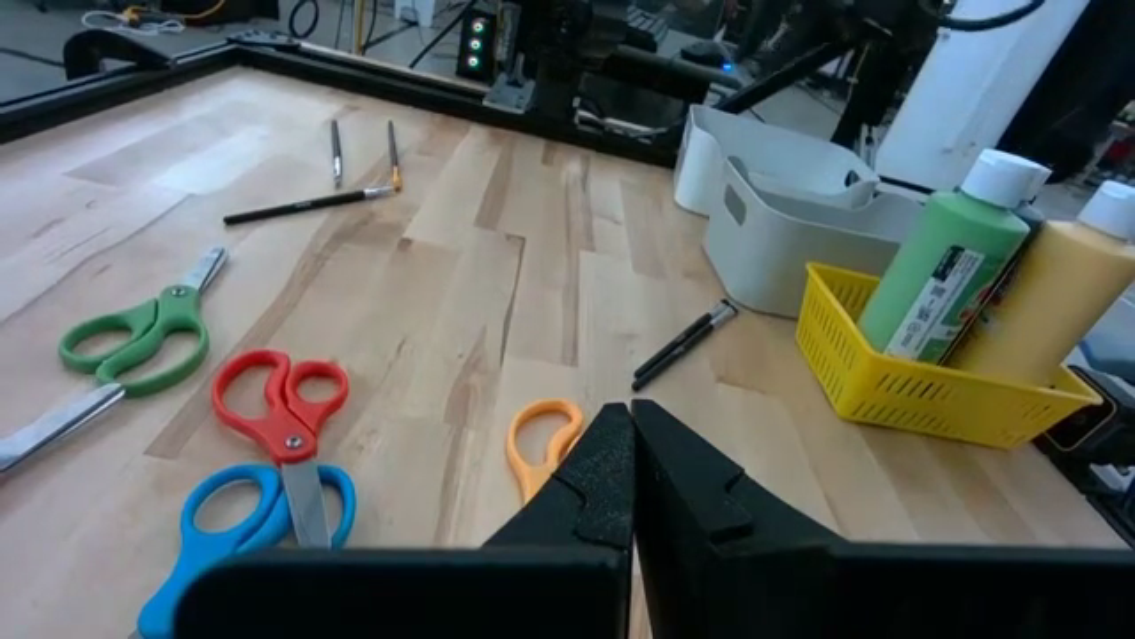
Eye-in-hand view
Hey, quick question: would the green bottle at (960, 247) be narrow enough for the gripper if the fingers open to 0.022 m?
Answer:
no
Does the scissors at (522, 471) appear to the left or to the right of the green bottle at (960, 247) in the frame?
Answer:
left
Which horizontal direction does the yellow tray at (884, 391) take toward the scissors at (522, 471) in this image, right or left?
Answer:
left
Assuming the green bottle at (960, 247) stays put, should the yellow tray at (884, 391) be carried down or up in the picture to reach it?
Answer:
up
The scissors at (522, 471) won't move. To reach it, does the green bottle at (960, 247) go up or down in the image?
Answer:
down
